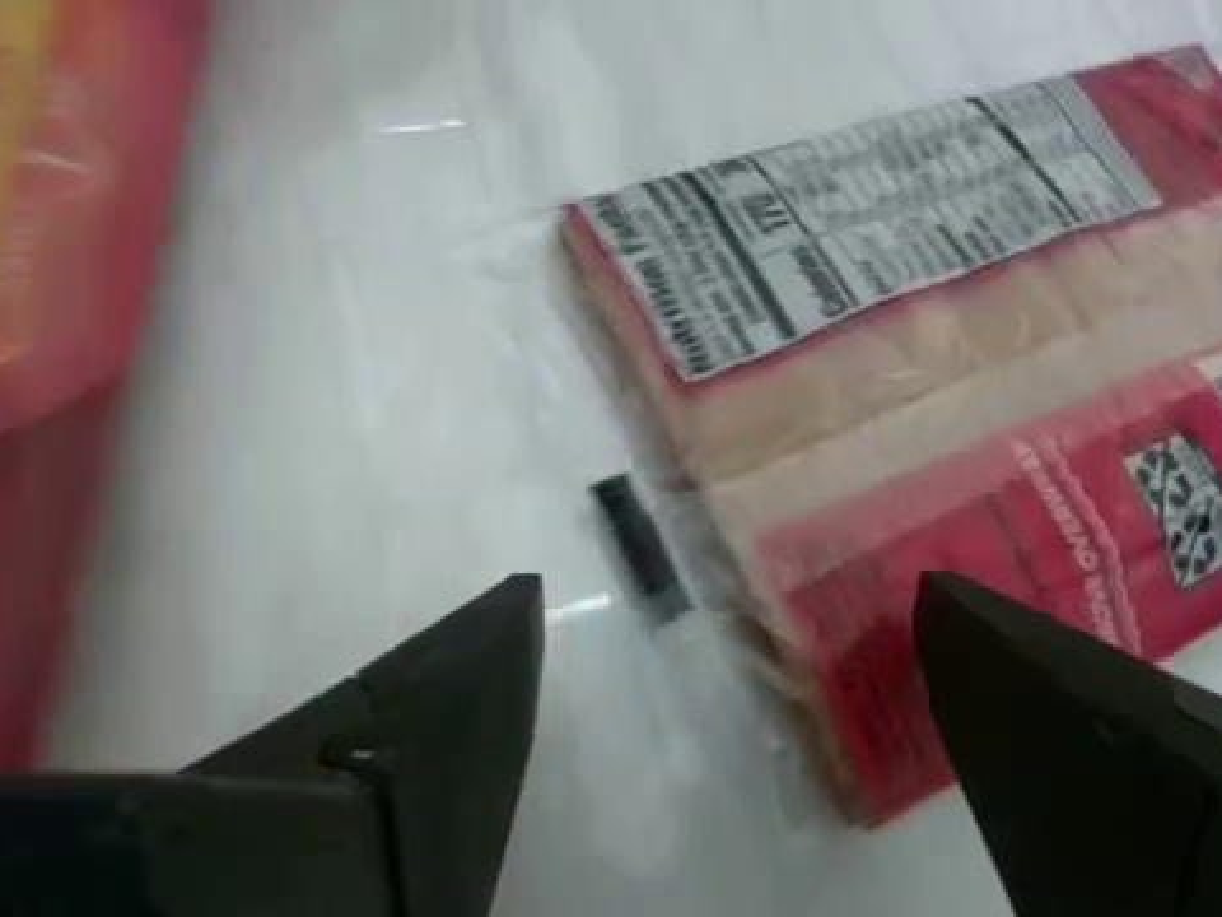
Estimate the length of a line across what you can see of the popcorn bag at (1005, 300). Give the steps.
Actual span ≈ 10.5 cm
Endpoints: (907, 115), (1187, 641)
Span in pixels = √((1187 − 907)² + (641 − 115)²) = 596 px
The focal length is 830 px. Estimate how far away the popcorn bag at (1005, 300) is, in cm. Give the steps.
Depth = focal length × actual span / span in pixels = 830 × 10.5 / 596 = 14.6 cm
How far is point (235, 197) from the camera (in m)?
0.132
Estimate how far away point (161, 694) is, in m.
0.103
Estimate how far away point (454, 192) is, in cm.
14.2
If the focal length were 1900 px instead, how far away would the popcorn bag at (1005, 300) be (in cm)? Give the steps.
Depth = focal length × actual span / span in pixels = 1900 × 10.5 / 596 = 33.5 cm
